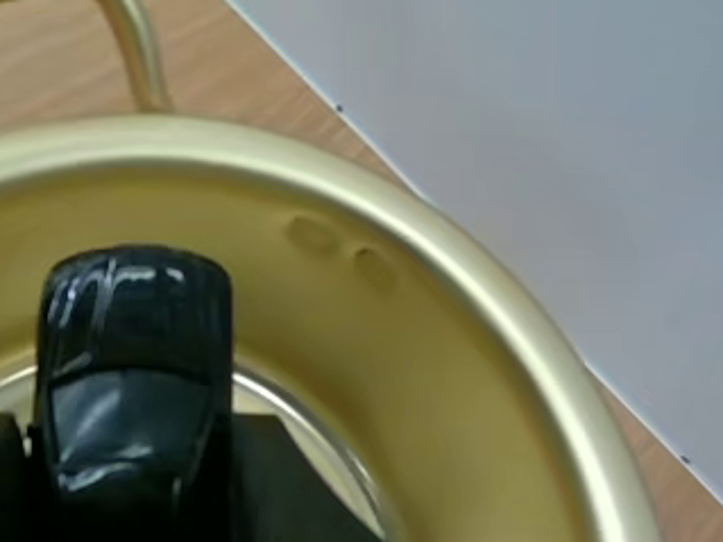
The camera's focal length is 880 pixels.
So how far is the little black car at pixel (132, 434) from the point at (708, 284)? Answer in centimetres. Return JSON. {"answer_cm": 17.2}
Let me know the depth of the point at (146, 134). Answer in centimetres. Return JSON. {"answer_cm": 15.7}
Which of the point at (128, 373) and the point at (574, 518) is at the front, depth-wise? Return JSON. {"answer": "point at (128, 373)"}
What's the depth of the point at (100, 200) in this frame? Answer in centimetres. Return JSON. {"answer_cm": 15.5}
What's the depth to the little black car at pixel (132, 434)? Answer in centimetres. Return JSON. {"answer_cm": 10.3}
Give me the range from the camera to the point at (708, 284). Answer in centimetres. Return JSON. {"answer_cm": 23.3}
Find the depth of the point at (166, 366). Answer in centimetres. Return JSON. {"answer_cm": 10.8}
